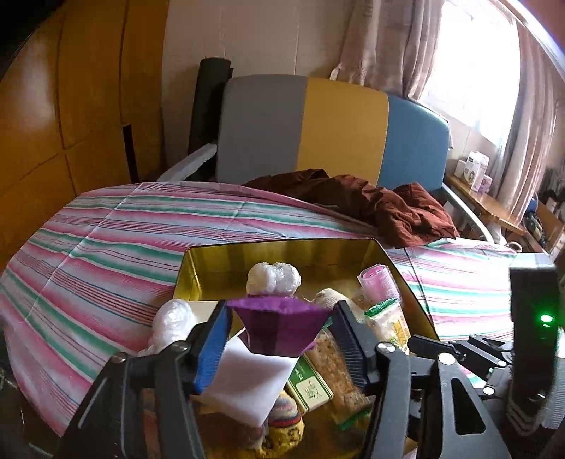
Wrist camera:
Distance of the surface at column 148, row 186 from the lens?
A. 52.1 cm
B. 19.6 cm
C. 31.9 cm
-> A
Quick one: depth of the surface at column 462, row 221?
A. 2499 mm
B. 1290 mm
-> B
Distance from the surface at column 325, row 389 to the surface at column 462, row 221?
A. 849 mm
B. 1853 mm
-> B
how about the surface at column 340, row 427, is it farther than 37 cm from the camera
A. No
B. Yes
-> A
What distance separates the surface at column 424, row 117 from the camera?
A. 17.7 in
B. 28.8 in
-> B
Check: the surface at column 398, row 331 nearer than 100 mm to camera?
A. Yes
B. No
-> B
